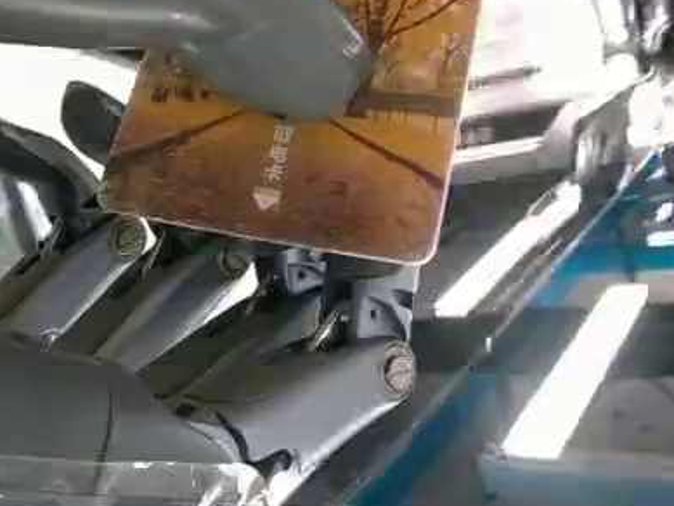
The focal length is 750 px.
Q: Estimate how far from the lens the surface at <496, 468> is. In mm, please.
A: 2560 mm
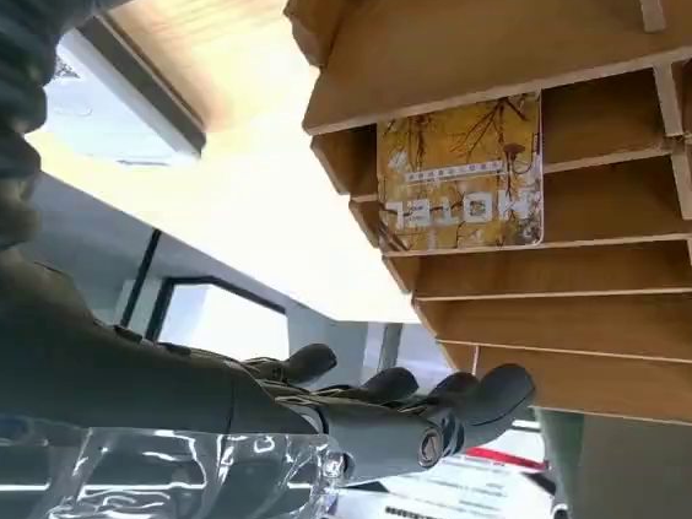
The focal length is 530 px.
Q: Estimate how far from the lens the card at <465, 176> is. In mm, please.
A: 146 mm
